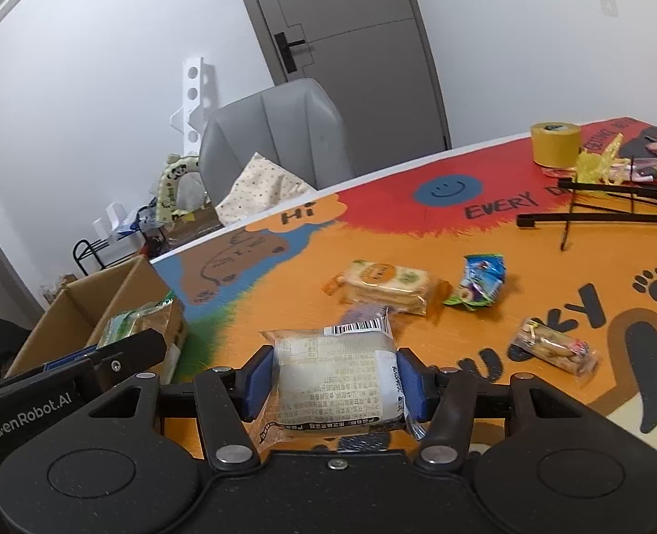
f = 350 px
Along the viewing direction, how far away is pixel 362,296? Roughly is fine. 305 mm
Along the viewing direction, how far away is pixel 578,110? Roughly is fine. 721 mm
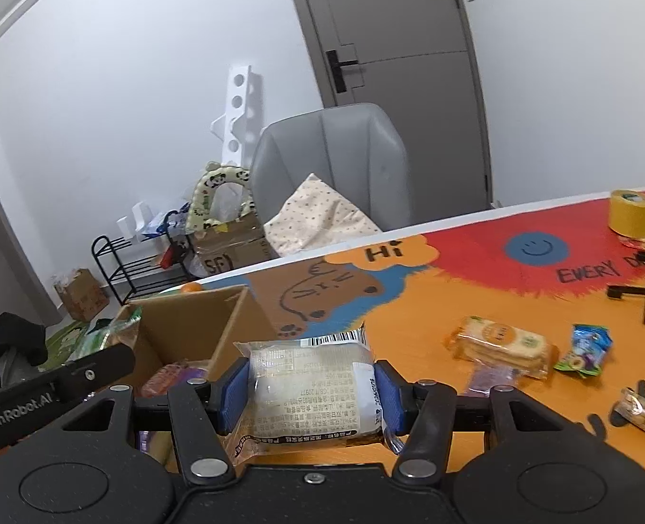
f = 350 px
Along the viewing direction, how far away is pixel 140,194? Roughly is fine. 1950 mm
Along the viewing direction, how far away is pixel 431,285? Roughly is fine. 410 mm
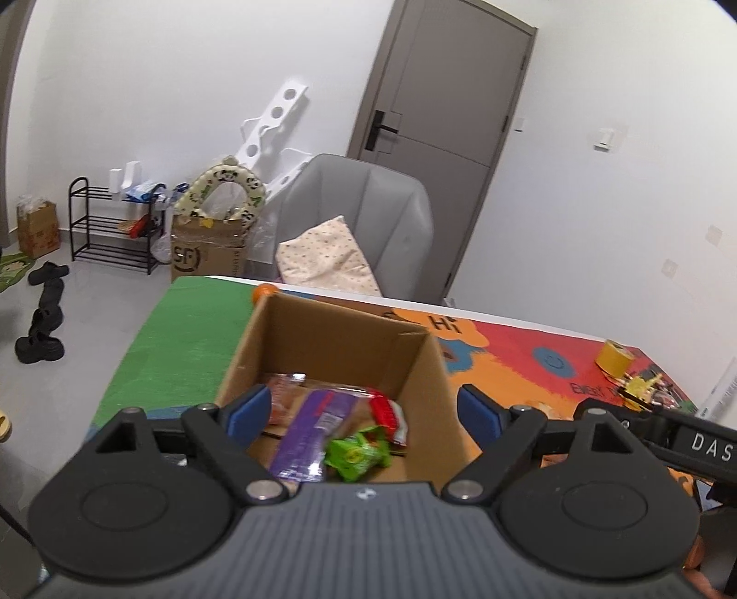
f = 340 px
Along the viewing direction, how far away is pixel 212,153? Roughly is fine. 1587 mm
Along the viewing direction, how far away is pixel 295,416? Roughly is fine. 266 mm
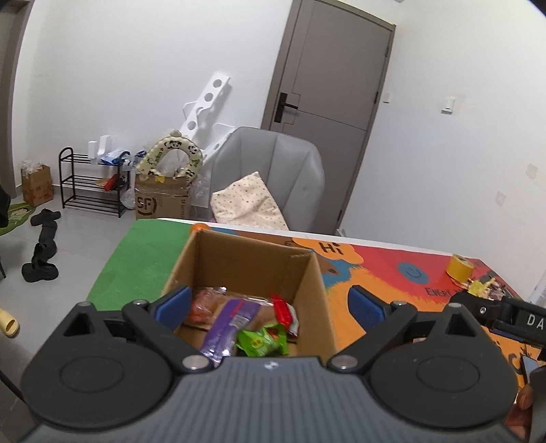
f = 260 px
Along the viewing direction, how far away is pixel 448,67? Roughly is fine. 967 mm
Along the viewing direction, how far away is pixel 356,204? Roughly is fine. 1989 mm
